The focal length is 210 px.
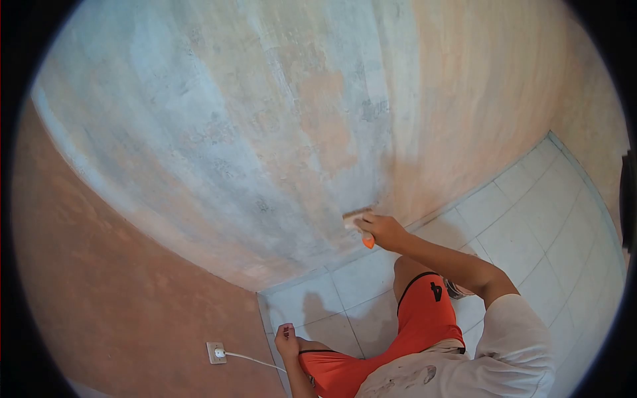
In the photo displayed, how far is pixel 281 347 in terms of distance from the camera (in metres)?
0.521

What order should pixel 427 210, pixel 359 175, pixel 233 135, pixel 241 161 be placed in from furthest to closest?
pixel 427 210
pixel 359 175
pixel 241 161
pixel 233 135

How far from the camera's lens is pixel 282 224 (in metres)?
0.615

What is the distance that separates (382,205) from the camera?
717mm

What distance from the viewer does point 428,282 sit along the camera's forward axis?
0.530 m

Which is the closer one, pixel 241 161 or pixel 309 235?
pixel 241 161

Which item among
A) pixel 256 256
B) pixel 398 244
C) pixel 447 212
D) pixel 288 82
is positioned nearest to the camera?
pixel 288 82

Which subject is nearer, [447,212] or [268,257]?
[268,257]

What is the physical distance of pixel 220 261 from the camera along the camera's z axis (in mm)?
648

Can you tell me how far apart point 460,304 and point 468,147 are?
72.4 centimetres

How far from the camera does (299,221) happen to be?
2.070 ft

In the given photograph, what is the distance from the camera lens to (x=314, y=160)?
0.477 metres

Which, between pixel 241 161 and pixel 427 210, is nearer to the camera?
pixel 241 161

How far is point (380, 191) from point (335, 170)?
0.698 feet

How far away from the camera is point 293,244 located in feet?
2.360

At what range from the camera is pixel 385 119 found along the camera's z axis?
1.455ft

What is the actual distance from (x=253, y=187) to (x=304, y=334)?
2.582ft

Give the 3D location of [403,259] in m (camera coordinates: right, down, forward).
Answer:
(0.278, 0.201, 0.657)

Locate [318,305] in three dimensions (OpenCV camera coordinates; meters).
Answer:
(-0.025, 0.515, 0.927)

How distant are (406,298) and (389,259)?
388mm

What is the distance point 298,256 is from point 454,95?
2.606 feet

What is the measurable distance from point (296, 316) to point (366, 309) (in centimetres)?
35.1

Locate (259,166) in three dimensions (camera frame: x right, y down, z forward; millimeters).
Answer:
(-144, -79, 439)
